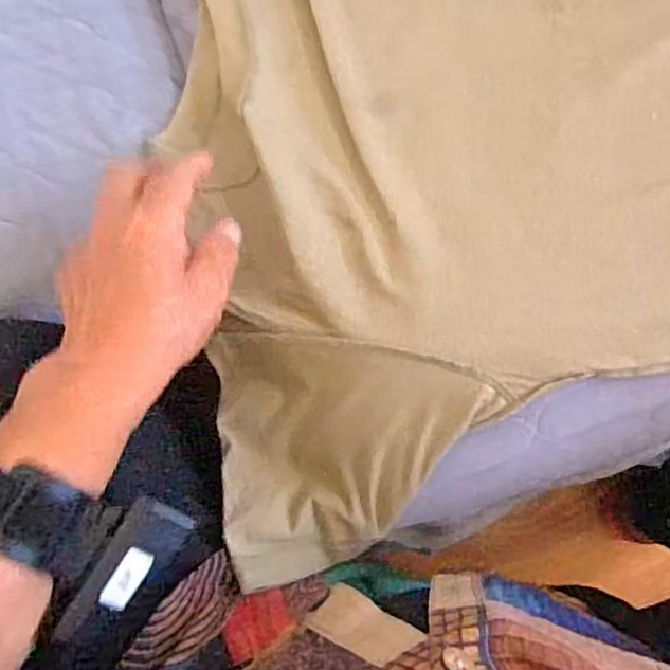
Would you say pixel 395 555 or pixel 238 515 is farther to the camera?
pixel 395 555

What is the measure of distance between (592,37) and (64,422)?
1.226ft

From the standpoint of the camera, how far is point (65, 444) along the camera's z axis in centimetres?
30.8

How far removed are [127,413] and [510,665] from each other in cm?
19.7

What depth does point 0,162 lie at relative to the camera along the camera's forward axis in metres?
0.438

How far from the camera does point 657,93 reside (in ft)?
1.362

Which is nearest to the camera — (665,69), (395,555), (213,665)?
(213,665)

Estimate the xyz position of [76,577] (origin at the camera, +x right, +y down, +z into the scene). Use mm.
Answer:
(-109, 105, 316)

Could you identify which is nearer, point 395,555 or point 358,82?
point 358,82

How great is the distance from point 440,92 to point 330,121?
70 mm

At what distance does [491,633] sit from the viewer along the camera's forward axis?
0.931ft

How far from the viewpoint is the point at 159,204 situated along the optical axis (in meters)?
0.347

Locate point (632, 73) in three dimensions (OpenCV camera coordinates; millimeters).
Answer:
(189, -164, 419)

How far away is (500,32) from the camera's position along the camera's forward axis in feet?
1.413

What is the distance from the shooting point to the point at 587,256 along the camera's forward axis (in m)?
0.395

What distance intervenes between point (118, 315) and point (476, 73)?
0.260 meters

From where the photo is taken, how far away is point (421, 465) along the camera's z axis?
1.248ft

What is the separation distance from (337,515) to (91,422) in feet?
0.509

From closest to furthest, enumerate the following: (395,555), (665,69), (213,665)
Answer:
(213,665), (665,69), (395,555)

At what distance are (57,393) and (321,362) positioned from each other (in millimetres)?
144

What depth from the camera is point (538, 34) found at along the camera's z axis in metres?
0.427

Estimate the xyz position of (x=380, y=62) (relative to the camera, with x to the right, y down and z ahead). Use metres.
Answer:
(0.031, -0.167, 0.426)

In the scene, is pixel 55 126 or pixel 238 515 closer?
pixel 238 515
